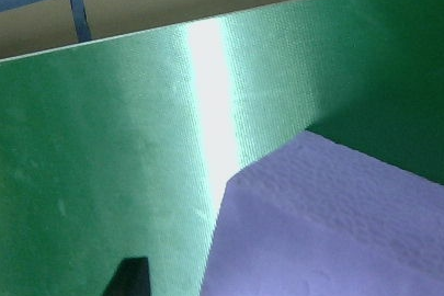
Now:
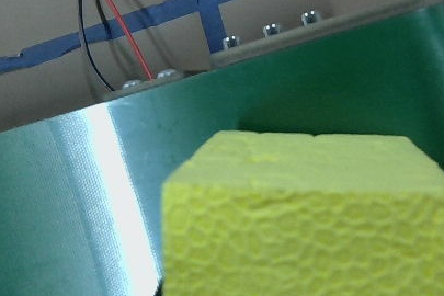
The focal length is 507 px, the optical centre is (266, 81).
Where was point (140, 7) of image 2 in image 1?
out of view
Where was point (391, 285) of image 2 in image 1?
out of view
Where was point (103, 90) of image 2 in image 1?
out of view
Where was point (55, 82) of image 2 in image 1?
out of view
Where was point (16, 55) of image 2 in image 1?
out of view
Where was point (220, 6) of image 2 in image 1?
out of view
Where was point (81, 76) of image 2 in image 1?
out of view
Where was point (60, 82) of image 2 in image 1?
out of view
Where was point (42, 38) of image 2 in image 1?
out of view
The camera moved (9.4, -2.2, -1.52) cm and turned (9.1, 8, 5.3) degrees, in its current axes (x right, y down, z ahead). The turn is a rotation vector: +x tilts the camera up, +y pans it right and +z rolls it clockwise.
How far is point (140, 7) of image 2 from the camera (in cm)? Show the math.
Match in image 1: out of view, so can't triangulate
Depth by eye ~ 25.0 cm
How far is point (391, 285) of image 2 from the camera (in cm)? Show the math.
Match in image 1: out of view, so can't triangulate
Depth by eye ~ 11.0 cm
